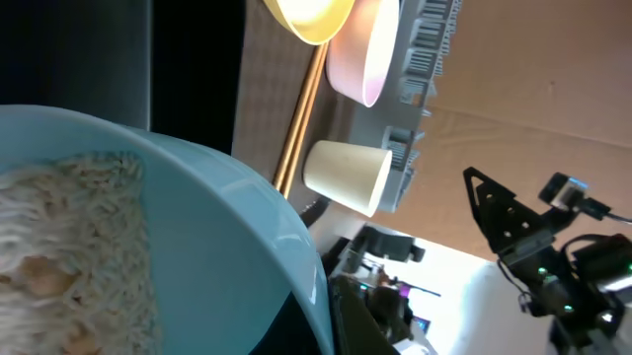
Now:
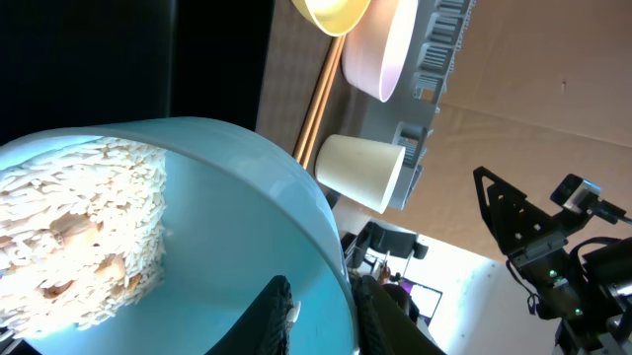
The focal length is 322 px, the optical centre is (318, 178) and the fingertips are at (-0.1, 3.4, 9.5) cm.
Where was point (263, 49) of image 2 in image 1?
[236, 60]
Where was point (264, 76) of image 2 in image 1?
[239, 83]
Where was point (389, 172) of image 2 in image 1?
[375, 176]
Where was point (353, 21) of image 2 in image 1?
[333, 29]
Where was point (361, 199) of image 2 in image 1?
[350, 204]
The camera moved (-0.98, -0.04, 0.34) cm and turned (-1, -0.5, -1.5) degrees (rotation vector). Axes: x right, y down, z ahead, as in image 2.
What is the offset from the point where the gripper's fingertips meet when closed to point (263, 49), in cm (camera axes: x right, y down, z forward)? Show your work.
Match in image 1: (236, 60)
Lens distortion: small
Corrected for the turn = (236, 60) rotated by (1, 0.5, 1.5) degrees = (242, 52)
Parallax in x = 242 − 263 = -21 px
Pixels from centre = 242 − 318 = -76 px
Depth = (focal length × move right − pixels from centre × move ahead) ÷ parallax = (322 × (-0.98) − (-76) × 0.34) ÷ (-21) = (-315.56 − (-25.84)) ÷ (-21) = -289.72 ÷ (-21) = 13.8 cm
Right of the camera = (x − centre x) × depth ÷ focal length = (263 − 318) × 13.8 ÷ 322 = -2.4 cm
Down from the camera = (y − centre y) × depth ÷ focal length = (49 − 178) × 13.8 ÷ 322 = -5.5 cm
From the fingertips = (right, down, depth) − fingertips = (-2.4, -5.5, 13.8) − (-0.1, 3.4, 9.5) = (-2.3, -8.9, 4.3) cm
If I closed now, would that point be between the fingertips? no
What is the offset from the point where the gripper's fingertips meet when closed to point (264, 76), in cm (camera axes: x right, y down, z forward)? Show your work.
Match in image 1: (239, 83)
Lens distortion: small
Corrected for the turn = (239, 83) rotated by (1, 0.5, 1.5) degrees = (244, 75)
Parallax in x = 244 − 264 = -20 px
Pixels from centre = 244 − 318 = -74 px
Depth = (focal length × move right − pixels from centre × move ahead) ÷ parallax = (322 × (-0.98) − (-74) × 0.34) ÷ (-20) = (-315.56 − (-25.16)) ÷ (-20) = -290.4 ÷ (-20) = 14.5 cm
Right of the camera = (x − centre x) × depth ÷ focal length = (264 − 318) × 14.5 ÷ 322 = -2.4 cm
Down from the camera = (y − centre y) × depth ÷ focal length = (76 − 178) × 14.5 ÷ 322 = -4.6 cm
From the fingertips = (right, down, depth) − fingertips = (-2.4, -4.6, 14.5) − (-0.1, 3.4, 9.5) = (-2.3, -8.0, 5.0) cm
If I closed now, would that point be between the fingertips? no
